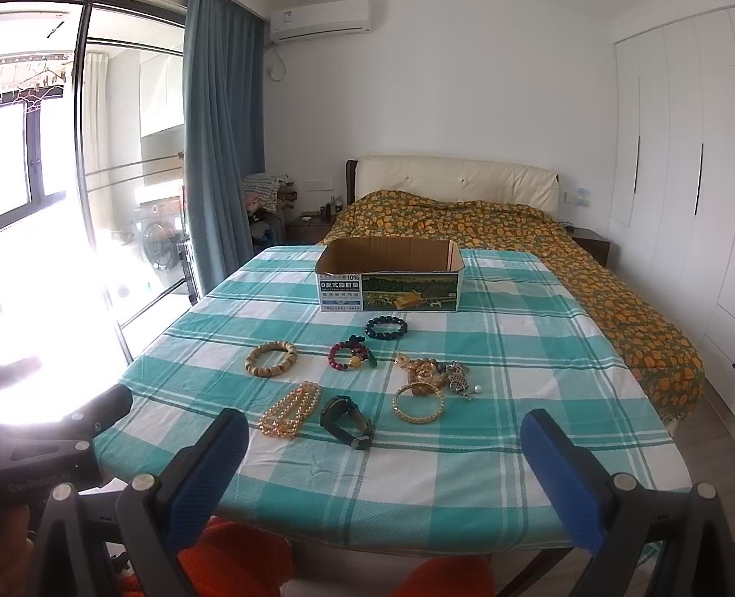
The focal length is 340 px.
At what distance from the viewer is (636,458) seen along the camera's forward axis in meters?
0.28

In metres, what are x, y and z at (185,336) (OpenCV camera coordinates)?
(-0.360, 0.071, 0.596)

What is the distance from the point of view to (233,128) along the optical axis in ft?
7.35

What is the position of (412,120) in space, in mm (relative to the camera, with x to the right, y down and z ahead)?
(353, -1459, 2462)

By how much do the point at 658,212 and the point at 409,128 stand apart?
207.1 centimetres

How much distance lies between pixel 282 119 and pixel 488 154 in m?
1.79

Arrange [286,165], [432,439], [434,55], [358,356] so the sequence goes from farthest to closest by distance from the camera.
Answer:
1. [286,165]
2. [434,55]
3. [358,356]
4. [432,439]

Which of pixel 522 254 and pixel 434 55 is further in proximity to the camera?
pixel 434 55

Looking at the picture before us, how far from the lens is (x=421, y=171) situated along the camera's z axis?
246.9cm

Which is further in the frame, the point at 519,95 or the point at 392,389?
the point at 519,95

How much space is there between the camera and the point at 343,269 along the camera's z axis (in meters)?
0.84

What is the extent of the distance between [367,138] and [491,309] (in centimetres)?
237.6

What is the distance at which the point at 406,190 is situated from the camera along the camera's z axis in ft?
8.26

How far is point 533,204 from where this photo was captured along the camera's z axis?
2.40 meters

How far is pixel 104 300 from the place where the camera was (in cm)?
144.6

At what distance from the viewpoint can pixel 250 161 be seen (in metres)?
2.65

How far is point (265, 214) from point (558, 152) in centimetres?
249.9

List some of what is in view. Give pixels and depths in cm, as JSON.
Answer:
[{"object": "tabletop", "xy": [499, 426], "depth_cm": 37.8}, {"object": "cardboard box", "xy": [389, 283], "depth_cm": 63.5}]
